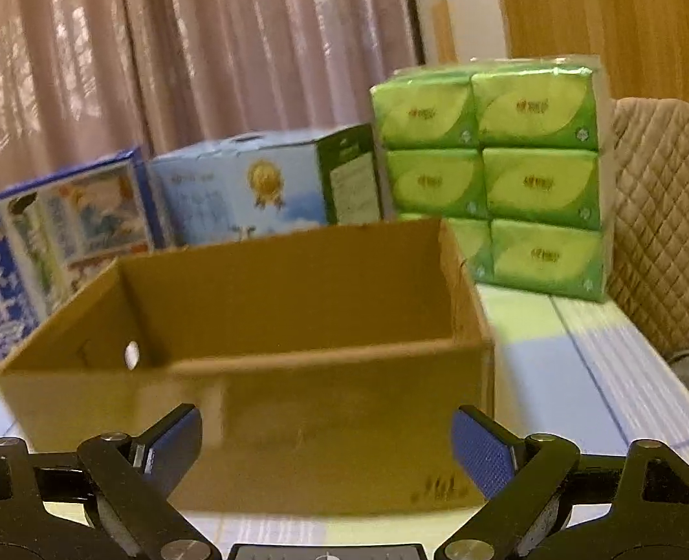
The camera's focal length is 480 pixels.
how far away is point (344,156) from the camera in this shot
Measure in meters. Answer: Somewhere near 0.502 meters.
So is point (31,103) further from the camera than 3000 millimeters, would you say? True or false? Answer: false
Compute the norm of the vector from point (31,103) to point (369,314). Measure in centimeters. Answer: About 159.0 centimeters apart.
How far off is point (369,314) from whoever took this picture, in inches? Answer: Roughly 18.0 inches.
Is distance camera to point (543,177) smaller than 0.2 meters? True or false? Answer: false
